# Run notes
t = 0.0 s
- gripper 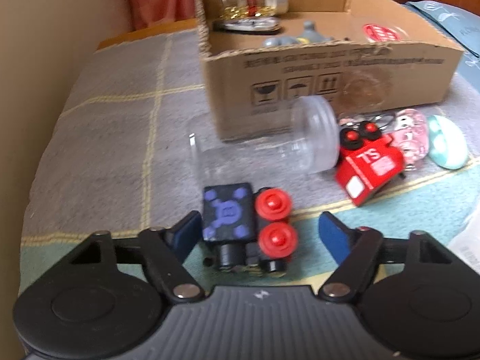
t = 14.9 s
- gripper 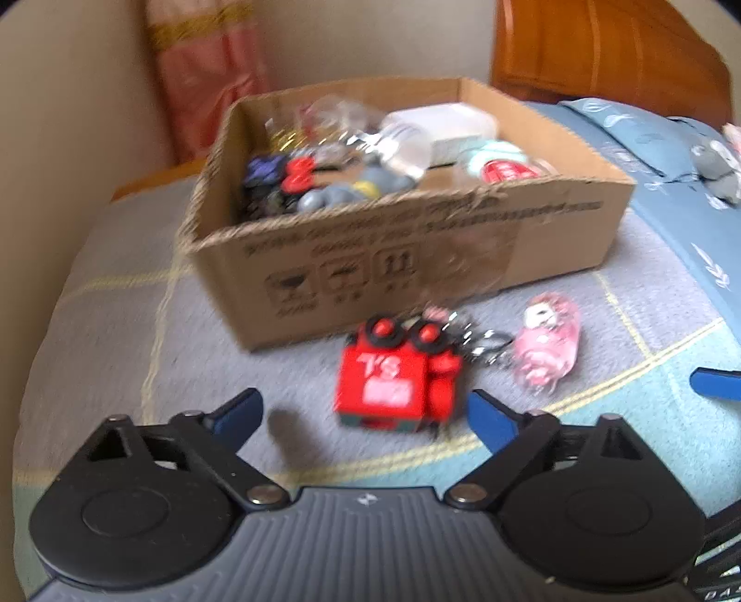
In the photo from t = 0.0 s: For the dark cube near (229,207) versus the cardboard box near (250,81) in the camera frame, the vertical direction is down.
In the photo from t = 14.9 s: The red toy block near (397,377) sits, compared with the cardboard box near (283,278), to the right in the photo.
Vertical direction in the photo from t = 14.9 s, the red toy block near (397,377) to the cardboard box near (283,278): up.
